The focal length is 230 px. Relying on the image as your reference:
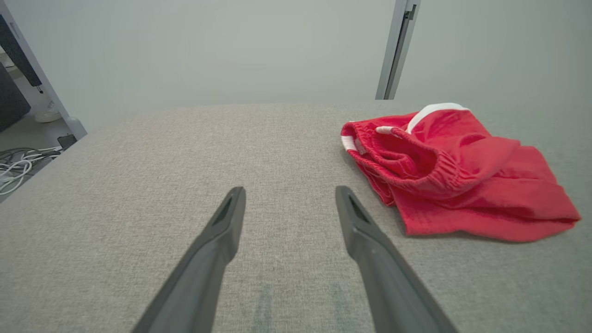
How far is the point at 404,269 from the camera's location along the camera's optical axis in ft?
0.213

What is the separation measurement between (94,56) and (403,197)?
0.818m

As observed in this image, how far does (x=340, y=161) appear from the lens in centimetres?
25.2

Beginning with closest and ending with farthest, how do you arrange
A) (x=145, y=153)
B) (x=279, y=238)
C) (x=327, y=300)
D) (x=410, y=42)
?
(x=327, y=300)
(x=279, y=238)
(x=145, y=153)
(x=410, y=42)

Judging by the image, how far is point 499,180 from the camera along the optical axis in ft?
0.563

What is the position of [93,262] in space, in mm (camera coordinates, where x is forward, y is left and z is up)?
(170, 159, -67)

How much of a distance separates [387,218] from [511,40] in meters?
0.796

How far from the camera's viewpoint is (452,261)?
16.4 cm

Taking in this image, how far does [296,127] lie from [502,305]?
0.894 ft

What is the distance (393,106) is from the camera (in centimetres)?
38.1

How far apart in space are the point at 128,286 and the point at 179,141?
196 mm

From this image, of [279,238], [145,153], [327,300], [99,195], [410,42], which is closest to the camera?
[327,300]

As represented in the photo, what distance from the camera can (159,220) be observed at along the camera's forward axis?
0.197 m

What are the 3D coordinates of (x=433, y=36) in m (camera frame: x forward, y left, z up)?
(0.609, -0.376, 0.386)

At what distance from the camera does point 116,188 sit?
0.233m

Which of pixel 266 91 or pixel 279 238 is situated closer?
pixel 279 238

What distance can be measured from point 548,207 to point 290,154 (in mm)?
230

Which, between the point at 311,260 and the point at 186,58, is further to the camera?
the point at 186,58

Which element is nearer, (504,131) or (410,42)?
(504,131)

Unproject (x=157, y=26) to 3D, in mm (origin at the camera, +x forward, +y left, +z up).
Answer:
(552, 349, 378)

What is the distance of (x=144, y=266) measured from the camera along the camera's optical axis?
16.6cm

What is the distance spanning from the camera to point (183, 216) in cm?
19.9

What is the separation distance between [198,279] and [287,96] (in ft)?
2.211
